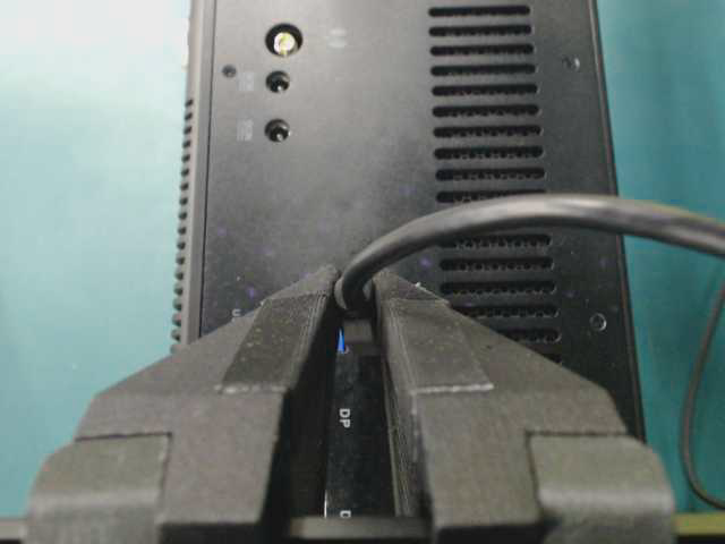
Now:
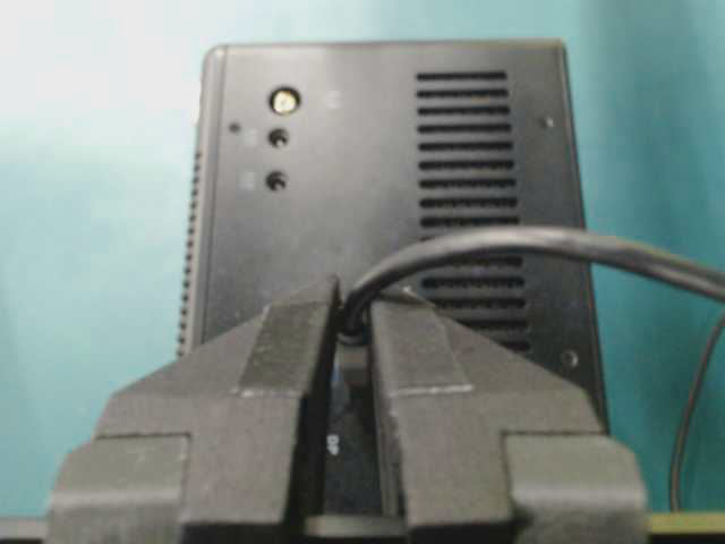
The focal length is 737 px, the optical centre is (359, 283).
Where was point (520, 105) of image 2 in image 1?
[544, 43]
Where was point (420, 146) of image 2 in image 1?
[435, 90]
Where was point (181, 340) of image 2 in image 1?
[178, 306]
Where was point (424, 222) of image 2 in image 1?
[440, 175]
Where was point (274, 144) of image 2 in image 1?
[274, 89]
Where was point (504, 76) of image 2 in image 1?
[526, 10]
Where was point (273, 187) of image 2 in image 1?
[274, 137]
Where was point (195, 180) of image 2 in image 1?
[187, 130]
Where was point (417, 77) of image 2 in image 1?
[430, 12]
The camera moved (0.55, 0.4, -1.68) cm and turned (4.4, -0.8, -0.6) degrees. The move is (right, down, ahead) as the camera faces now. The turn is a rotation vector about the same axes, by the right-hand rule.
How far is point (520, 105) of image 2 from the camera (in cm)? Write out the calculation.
In image 1: (544, 43)
Lens distortion: small
With the camera's turn undone = (544, 43) rotated by (-4.4, 0.8, 0.6) degrees = (553, 105)
Shift in x = 553 - 520 = 33 px
Pixels from centre = 553 - 359 = 194 px
Depth = (focal length × move right - pixels from centre × move ahead) / shift = (737 × 0.55 - 194 × (-1.68)) / 33 = (405.35 - (-325.92)) / 33 = 731.27 / 33 = 22.2 cm
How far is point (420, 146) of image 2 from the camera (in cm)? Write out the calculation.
In image 1: (435, 90)
Lens distortion: small
With the camera's turn undone = (435, 90) rotated by (-4.4, 0.8, 0.6) degrees = (446, 150)
Shift in x = 446 - 420 = 26 px
Pixels from centre = 446 - 359 = 87 px
Depth = (focal length × move right - pixels from centre × move ahead) / shift = (737 × 0.55 - 87 × (-1.68)) / 26 = (405.35 - (-146.16)) / 26 = 551.51 / 26 = 21.2 cm
